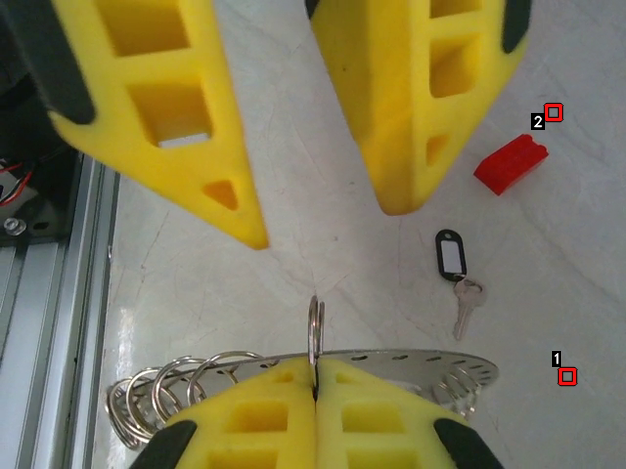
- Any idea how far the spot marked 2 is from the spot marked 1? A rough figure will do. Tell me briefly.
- About 29 centimetres, straight-line.
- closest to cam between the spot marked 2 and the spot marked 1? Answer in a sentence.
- The closer one is the spot marked 1.
